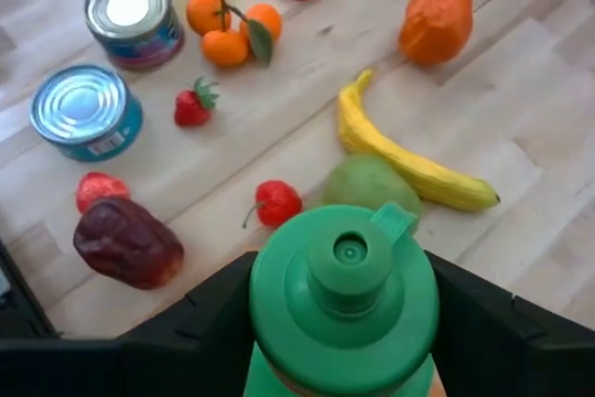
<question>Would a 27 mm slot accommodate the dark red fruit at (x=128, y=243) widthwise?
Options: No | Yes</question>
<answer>No</answer>
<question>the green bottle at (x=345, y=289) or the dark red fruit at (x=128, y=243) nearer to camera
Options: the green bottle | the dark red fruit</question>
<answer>the green bottle</answer>
